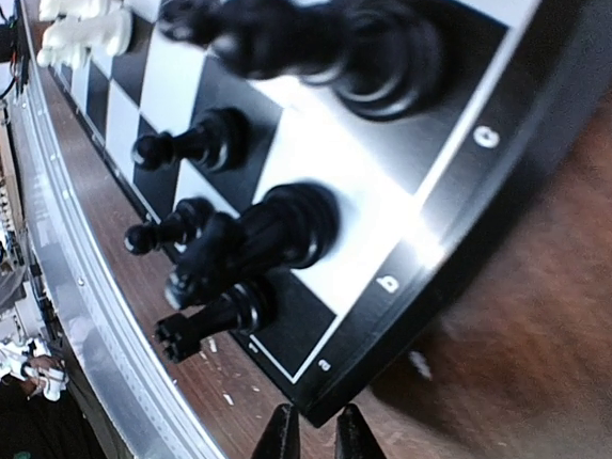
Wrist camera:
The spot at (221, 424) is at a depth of 0.19 m.
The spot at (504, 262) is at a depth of 0.07 m.
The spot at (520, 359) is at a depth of 0.07 m.
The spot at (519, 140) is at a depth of 0.05 m.
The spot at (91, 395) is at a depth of 0.76 m.
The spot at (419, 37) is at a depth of 0.05 m.
